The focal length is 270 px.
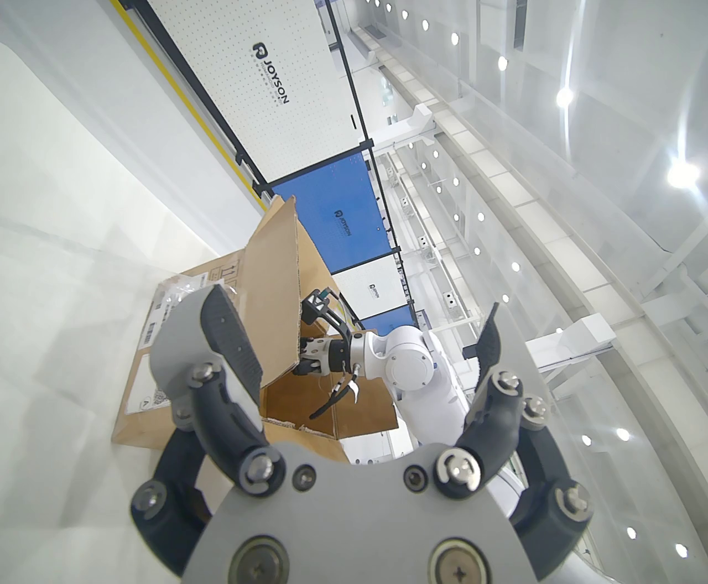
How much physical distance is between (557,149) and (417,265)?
13.405 feet

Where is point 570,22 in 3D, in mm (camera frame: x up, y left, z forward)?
(4541, -3506, 3823)

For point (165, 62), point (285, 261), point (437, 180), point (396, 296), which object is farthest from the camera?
point (437, 180)

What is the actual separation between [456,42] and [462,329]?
7.255 metres

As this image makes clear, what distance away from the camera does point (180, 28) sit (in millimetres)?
1522

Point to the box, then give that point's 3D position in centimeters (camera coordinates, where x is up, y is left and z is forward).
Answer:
(277, 309), at (-1.7, 8.2, 25.8)

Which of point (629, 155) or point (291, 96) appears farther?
point (629, 155)

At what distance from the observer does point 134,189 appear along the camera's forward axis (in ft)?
1.359

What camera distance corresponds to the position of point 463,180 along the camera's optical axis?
289.04 inches

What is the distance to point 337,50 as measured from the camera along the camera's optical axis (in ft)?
6.218

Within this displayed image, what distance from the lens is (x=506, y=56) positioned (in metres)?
5.244

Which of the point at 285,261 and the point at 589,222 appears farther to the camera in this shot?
the point at 589,222

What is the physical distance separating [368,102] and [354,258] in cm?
670.7

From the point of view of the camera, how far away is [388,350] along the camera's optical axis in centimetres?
42.6

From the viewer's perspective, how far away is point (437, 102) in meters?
7.493

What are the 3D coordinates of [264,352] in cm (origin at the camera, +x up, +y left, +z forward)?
(-5.3, 8.6, 23.2)

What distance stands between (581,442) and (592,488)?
3.096 ft

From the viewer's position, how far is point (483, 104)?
638.4 cm
